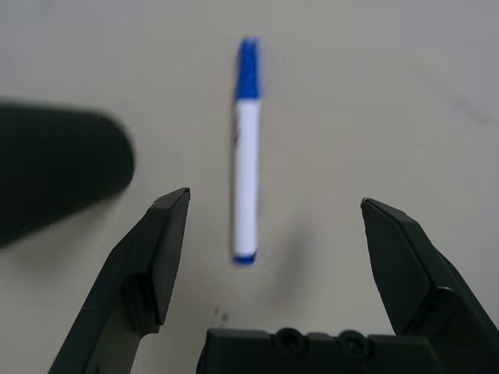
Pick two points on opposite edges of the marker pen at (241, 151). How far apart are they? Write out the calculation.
Real span ≈ 1.8 cm
Edge pixels: (231, 151), (259, 151)
Span in pixels = 259 - 231 = 28 px
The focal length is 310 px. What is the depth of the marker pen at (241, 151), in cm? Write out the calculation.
Distance = focal length * real span / span in pixels = 310 * 1.8 / 28 = 19.9 cm
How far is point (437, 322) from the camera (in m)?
0.08
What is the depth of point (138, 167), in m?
0.22
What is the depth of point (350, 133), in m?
0.18
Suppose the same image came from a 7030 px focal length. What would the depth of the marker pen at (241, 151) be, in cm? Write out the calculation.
Distance = focal length * real span / span in pixels = 7030 * 1.8 / 28 = 451.9 cm
